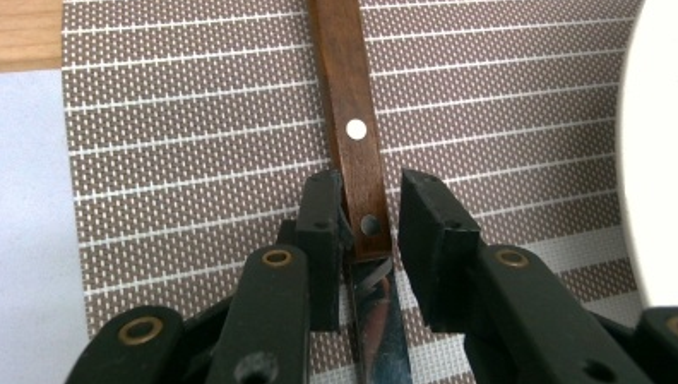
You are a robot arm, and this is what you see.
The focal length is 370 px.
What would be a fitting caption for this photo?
A black gripper reaches around a wooden-handled knife on a striped woven mat.
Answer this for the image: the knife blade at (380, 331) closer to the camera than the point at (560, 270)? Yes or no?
yes
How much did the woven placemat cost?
Can't tell from the photo.
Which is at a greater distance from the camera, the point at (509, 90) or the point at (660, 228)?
the point at (509, 90)
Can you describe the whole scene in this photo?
A black two-fingered gripper is positioned around a knife with a brown wooden handle and a shiny metal blade. The knife lies on a brown and white woven mat with pale stripes. Part of a round white object shows at the right edge, and a pale sheet-like surface and a bit of light wood are visible on the left.
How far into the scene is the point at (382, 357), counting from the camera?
9.2 cm
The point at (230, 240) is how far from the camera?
10.6 cm
